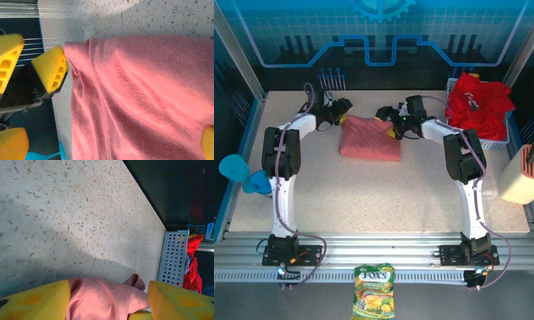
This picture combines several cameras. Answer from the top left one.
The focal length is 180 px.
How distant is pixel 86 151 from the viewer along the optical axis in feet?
0.672

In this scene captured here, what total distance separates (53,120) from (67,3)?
0.498 metres

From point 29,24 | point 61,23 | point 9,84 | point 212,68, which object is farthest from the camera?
point 29,24

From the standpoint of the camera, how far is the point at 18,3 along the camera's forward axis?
0.583 meters

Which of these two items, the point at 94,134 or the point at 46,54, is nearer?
the point at 94,134

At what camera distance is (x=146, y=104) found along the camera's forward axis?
0.413 ft

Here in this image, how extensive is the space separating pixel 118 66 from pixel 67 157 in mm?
500

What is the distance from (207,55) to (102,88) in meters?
0.095

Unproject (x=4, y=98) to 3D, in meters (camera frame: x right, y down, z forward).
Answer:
(-0.122, 0.022, 0.211)

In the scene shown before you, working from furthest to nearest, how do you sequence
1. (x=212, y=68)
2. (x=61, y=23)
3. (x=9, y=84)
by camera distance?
(x=61, y=23) → (x=9, y=84) → (x=212, y=68)

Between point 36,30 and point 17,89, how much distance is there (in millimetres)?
481

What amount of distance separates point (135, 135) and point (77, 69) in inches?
4.40

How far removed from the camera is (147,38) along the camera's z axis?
118 mm

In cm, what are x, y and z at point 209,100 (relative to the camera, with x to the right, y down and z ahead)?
(4.9, 1.0, 8.3)

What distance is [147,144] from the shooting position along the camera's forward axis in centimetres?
12.9

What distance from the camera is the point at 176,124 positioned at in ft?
0.367

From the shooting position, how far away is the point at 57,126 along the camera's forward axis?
1.993 feet

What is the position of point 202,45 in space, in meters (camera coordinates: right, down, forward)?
(0.048, -0.017, 0.086)

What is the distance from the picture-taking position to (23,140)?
94 millimetres

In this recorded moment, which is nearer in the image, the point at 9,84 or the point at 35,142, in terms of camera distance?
the point at 9,84

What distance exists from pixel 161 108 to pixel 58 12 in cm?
34.4

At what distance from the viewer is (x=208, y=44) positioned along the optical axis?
8.5 cm
